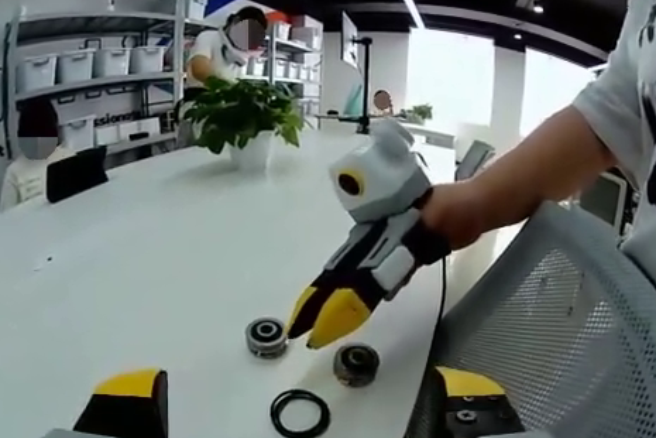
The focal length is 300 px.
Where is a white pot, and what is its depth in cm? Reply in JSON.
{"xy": [251, 158], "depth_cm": 88.8}
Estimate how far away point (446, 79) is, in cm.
440.1
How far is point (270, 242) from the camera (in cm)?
48.9
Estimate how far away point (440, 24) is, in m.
3.972
